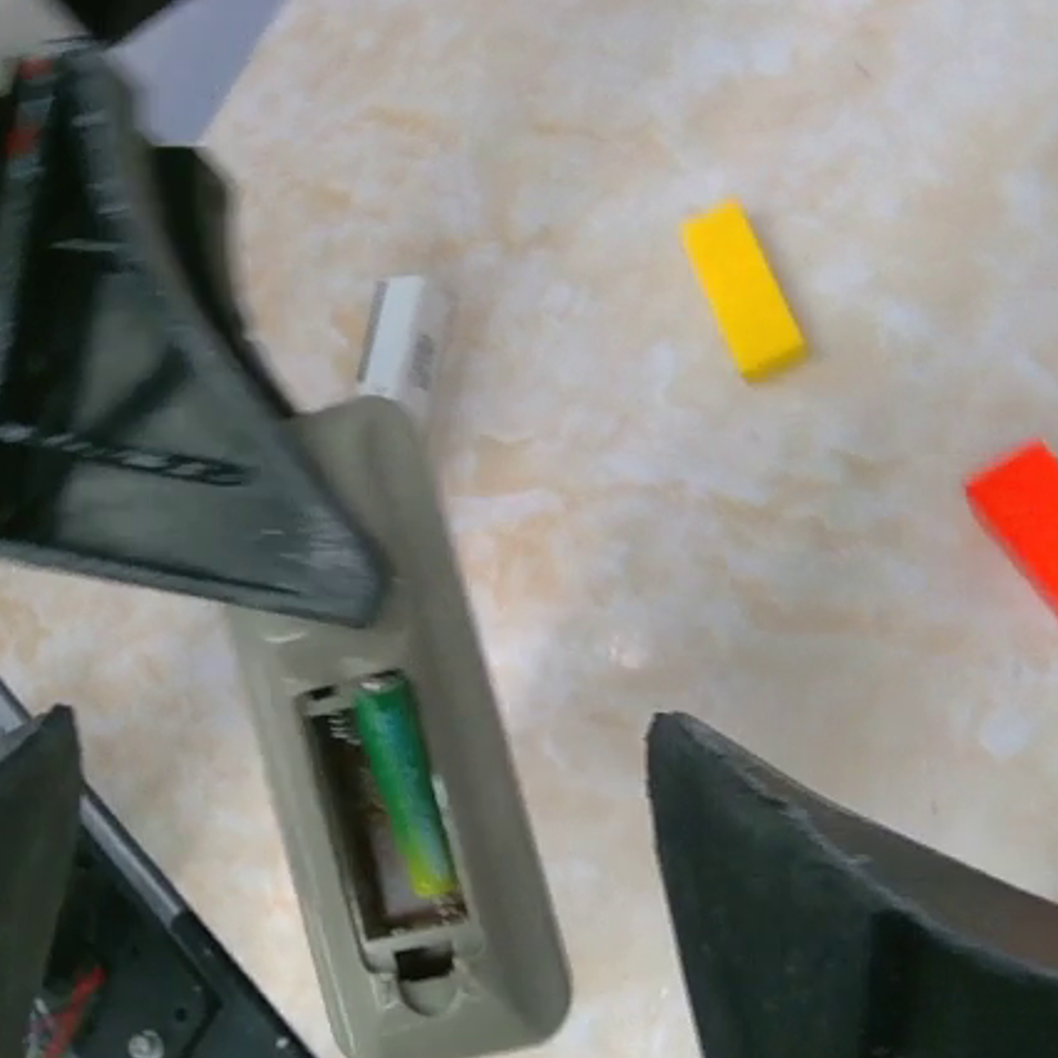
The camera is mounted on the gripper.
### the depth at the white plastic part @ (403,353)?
478 millimeters.

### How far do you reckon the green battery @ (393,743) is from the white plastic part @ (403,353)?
302 millimeters.

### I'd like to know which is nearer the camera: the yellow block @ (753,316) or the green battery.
The green battery.

